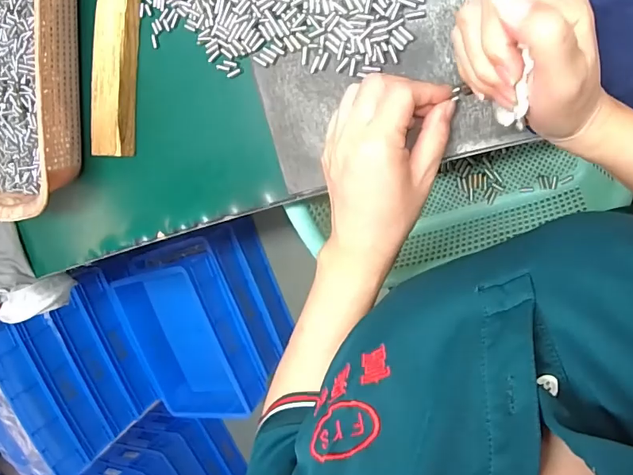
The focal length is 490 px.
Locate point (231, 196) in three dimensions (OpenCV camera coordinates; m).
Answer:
(-0.071, -0.034, 0.405)

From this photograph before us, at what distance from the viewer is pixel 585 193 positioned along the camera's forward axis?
0.393m

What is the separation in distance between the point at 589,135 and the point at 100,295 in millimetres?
1215

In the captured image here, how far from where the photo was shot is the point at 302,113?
356 mm

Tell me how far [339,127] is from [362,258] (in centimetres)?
8.4

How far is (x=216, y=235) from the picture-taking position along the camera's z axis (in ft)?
3.861

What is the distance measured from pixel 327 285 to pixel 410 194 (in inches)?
3.40

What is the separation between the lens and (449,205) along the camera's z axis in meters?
0.471

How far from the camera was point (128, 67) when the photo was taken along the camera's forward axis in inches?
15.80

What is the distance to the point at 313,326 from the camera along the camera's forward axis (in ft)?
1.135

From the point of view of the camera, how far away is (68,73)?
418 mm

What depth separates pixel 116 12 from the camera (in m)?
0.373

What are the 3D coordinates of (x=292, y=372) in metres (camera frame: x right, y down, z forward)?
(-0.020, 0.104, 0.367)

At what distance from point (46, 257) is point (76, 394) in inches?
24.28

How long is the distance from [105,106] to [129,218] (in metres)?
0.112

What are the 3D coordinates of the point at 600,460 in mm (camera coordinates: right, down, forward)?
(92, 76, 130)

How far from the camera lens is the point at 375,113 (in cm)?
28.4
